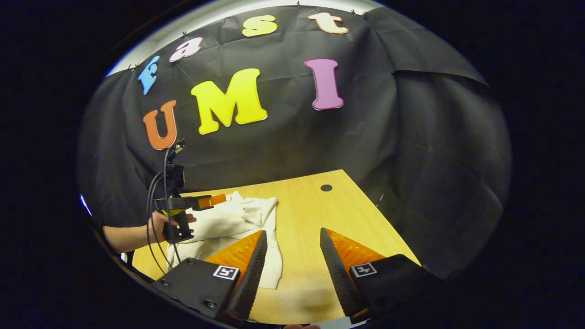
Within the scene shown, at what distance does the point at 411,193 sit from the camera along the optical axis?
58.9 centimetres

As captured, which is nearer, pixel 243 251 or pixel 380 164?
pixel 243 251

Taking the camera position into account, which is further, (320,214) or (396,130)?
(396,130)

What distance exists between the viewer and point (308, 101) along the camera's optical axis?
2.027ft

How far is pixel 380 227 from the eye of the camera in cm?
38.2

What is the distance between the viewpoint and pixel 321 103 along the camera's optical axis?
62.5 cm

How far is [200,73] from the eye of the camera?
48.5 centimetres

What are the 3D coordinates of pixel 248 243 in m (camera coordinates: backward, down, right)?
(-0.116, 0.080, -0.042)

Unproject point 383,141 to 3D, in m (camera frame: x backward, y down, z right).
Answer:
(-0.720, -0.170, 0.518)

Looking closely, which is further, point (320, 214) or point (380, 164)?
point (380, 164)

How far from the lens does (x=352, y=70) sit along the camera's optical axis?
1.798 feet

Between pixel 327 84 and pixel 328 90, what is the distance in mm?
33

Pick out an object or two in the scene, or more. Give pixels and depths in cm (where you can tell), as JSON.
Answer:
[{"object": "sweatshirt", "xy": [228, 224], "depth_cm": 46.5}, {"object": "cable", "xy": [149, 213]}]

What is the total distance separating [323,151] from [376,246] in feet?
1.826

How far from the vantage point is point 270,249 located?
1.223 feet

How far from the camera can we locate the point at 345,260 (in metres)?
0.082

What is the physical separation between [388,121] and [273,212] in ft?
2.592

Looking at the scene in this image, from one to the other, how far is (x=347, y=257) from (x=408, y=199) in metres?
0.799
